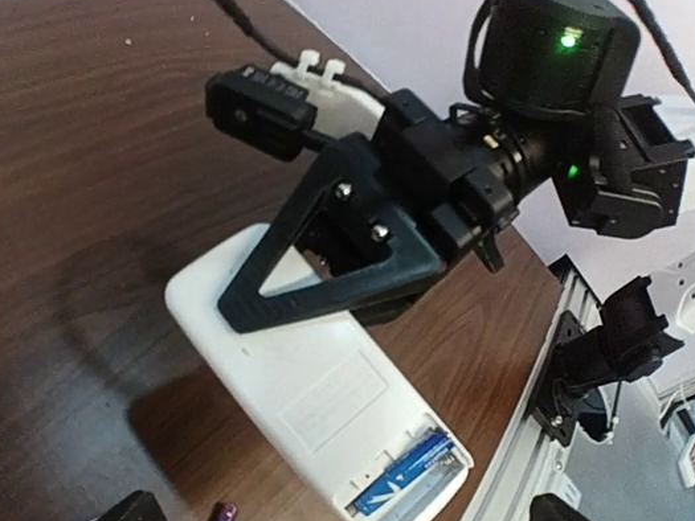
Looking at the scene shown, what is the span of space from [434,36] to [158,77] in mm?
416

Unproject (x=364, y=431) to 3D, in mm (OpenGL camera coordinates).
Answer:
(6, -61, -150)

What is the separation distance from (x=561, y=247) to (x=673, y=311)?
1.033 feet

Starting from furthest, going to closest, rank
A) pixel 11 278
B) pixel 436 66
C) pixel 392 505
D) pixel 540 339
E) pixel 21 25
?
pixel 436 66
pixel 540 339
pixel 21 25
pixel 11 278
pixel 392 505

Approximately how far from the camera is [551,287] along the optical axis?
565mm

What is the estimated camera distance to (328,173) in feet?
0.547

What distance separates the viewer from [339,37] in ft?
2.292

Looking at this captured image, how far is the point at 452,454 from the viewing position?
0.156 m

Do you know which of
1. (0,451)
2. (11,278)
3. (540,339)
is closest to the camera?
(0,451)

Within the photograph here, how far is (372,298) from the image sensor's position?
0.161m

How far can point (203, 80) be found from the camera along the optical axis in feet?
1.371

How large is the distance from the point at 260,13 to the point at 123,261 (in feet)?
1.526

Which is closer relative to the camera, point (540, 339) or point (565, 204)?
point (565, 204)

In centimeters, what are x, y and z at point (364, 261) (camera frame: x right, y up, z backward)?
(0.7, 0.0, -18.6)

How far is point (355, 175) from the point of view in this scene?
166 mm

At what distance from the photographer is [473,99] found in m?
0.208

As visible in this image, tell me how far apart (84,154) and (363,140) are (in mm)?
245

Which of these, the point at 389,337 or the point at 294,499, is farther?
the point at 389,337

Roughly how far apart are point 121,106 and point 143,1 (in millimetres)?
220

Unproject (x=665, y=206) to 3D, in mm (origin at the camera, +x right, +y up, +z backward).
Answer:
(184, 34, -213)

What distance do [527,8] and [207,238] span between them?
0.256 meters

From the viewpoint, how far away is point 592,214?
21.4 centimetres

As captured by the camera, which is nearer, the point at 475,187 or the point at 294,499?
the point at 475,187
